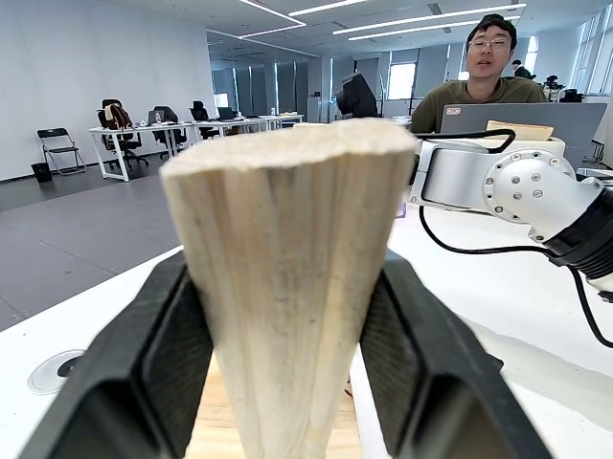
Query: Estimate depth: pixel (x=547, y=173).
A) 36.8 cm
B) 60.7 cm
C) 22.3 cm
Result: C) 22.3 cm
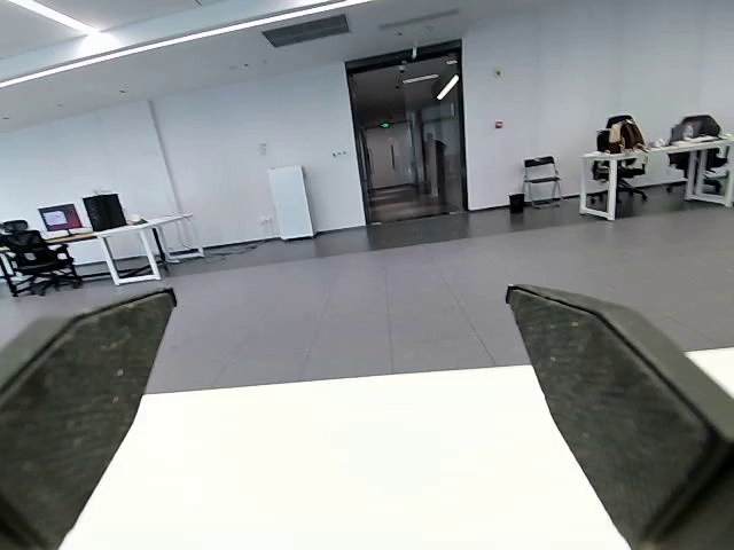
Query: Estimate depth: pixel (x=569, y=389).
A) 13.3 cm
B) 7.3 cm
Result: B) 7.3 cm
